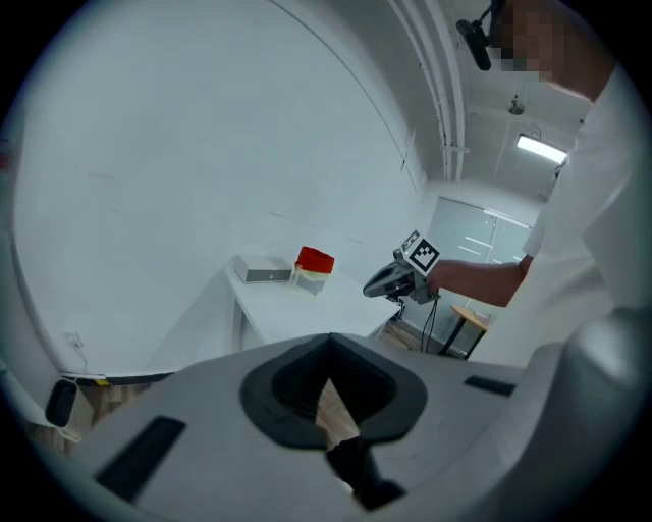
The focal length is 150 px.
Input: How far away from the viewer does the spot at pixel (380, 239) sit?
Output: Roughly 161.5cm from the viewpoint.
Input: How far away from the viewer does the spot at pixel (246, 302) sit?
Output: Roughly 47.0cm from the viewpoint.
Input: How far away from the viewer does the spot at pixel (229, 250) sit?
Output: Roughly 60.9cm from the viewpoint.
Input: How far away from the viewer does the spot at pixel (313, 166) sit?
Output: Roughly 74.9cm from the viewpoint.
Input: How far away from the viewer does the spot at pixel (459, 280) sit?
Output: Roughly 27.9cm from the viewpoint.
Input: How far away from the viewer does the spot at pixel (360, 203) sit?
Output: Roughly 114.5cm from the viewpoint.
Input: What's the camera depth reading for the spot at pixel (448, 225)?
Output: About 216.4cm.
